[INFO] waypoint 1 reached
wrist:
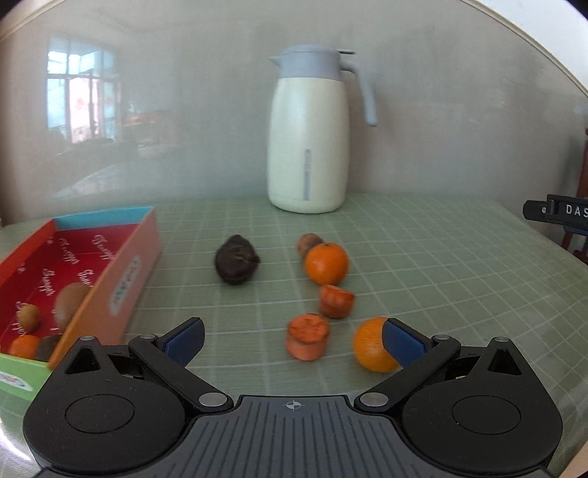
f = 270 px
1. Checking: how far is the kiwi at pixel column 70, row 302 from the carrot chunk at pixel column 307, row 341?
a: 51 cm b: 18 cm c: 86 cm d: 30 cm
b
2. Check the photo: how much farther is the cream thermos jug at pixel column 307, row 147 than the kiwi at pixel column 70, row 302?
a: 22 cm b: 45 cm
a
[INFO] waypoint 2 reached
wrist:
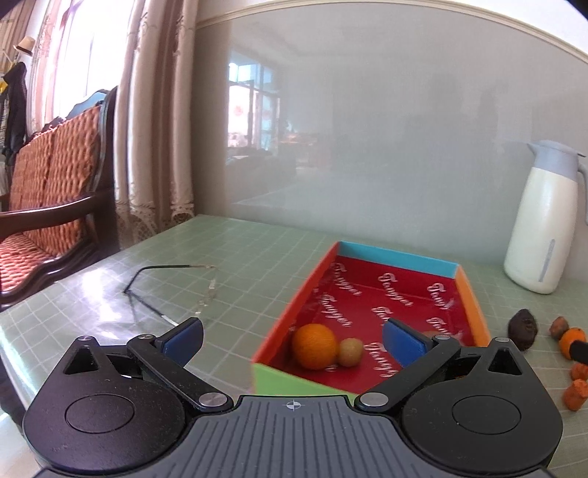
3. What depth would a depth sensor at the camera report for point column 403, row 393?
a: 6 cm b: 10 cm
a
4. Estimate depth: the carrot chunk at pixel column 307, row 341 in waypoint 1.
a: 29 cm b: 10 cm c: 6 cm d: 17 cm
d
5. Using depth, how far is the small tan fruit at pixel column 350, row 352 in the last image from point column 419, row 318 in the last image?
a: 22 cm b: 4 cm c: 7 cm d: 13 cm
d
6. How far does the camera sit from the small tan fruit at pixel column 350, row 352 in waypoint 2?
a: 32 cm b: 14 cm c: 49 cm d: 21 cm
d
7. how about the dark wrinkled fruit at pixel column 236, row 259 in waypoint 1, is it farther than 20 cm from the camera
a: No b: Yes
b
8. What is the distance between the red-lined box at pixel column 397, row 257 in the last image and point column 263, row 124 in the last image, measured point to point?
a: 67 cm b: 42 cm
b
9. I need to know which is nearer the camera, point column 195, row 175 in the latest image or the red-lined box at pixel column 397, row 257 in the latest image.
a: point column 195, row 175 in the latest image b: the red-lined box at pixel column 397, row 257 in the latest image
b
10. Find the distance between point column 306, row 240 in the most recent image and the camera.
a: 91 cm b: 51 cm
b
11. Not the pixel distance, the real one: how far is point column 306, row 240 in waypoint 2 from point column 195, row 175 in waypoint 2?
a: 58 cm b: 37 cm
b
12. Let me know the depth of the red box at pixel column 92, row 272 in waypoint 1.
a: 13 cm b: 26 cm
b
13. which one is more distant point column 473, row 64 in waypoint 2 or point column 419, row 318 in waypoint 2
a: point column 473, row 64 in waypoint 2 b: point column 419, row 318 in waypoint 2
a
